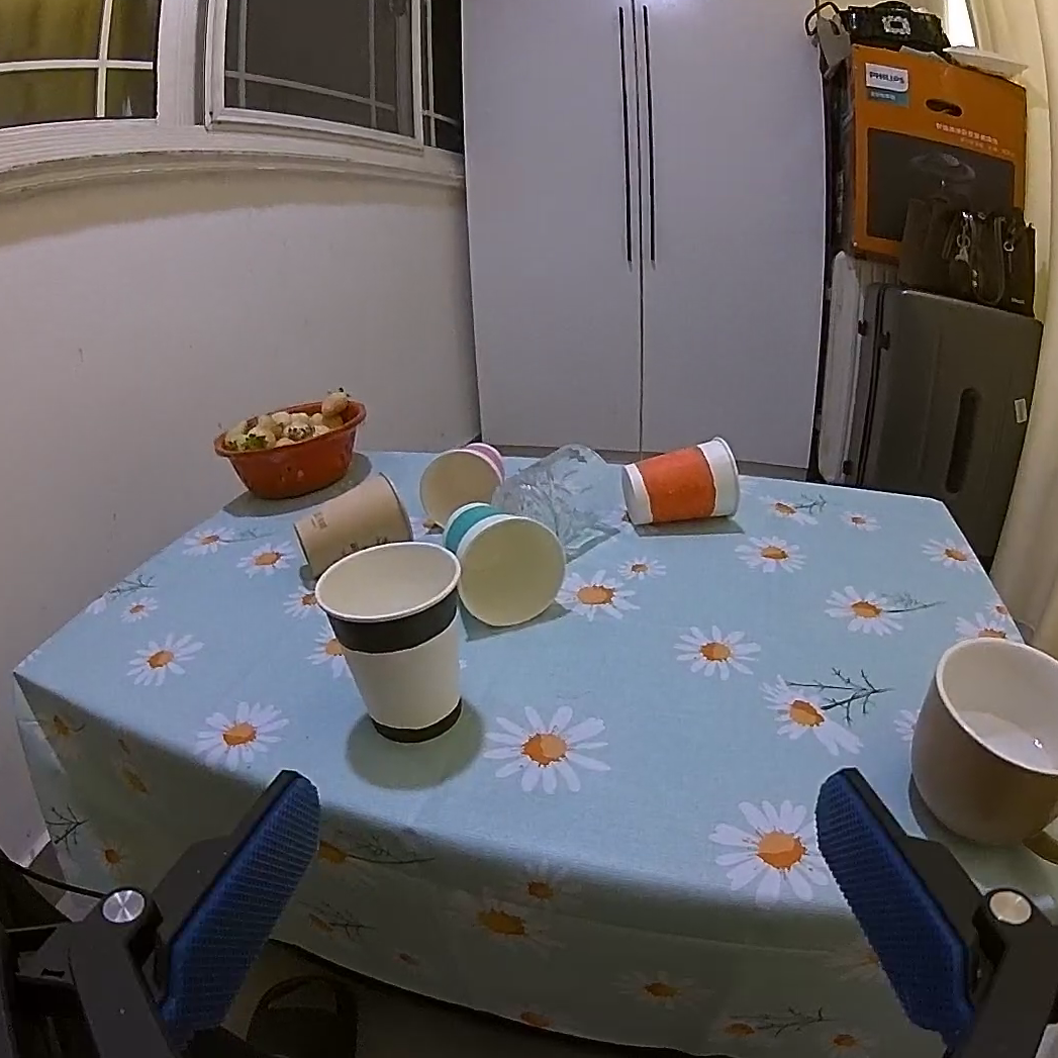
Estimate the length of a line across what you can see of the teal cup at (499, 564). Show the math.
Physical size ≈ 7.4 cm
Edge pixels: (481, 620), (517, 515)
Size in pixels = √((517 - 481)² + (620 - 515)²) = 111 px
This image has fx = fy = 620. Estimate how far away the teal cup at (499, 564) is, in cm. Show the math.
Distance from the camera = focal length × physical size / size in pixels = 620 × 7.4 / 111 = 41.3 cm
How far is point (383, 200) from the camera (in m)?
1.197
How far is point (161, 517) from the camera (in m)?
0.818
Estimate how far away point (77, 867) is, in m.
0.403
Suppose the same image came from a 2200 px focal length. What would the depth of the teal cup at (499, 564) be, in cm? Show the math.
Distance from the camera = focal length × physical size / size in pixels = 2200 × 7.4 / 111 = 146.7 cm
